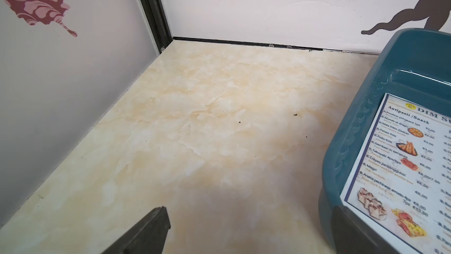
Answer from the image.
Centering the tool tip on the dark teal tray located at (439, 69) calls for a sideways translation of 30.9 cm right.
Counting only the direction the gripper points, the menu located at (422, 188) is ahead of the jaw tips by 7.0 cm.
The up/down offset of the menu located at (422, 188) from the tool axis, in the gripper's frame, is 5.5 cm down.
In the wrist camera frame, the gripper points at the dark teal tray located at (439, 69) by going up.
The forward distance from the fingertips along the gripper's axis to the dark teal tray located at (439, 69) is 22.5 cm.
